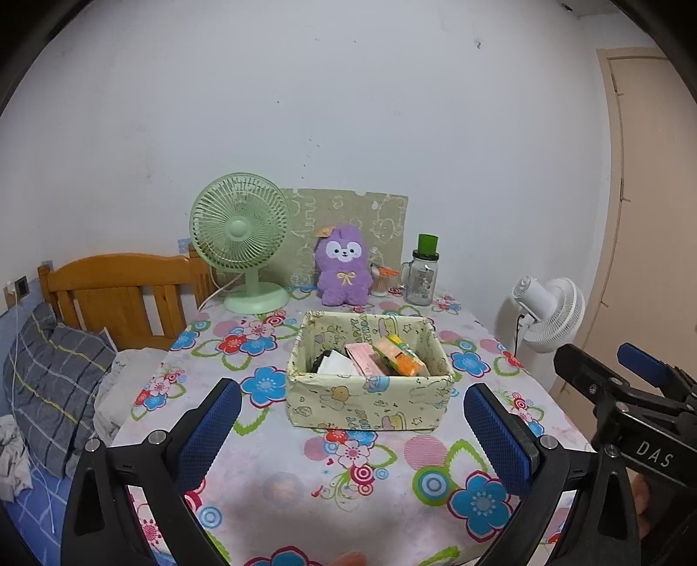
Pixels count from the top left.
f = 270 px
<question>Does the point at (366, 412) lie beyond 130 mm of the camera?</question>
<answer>Yes</answer>
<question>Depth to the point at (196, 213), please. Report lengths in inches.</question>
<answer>~17.8 in</answer>
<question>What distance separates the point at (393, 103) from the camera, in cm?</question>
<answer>~59.6 cm</answer>
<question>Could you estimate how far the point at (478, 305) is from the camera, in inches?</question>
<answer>~35.6 in</answer>
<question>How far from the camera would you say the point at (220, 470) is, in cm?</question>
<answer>~24.0 cm</answer>
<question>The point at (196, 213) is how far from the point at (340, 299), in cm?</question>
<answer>~39.5 cm</answer>
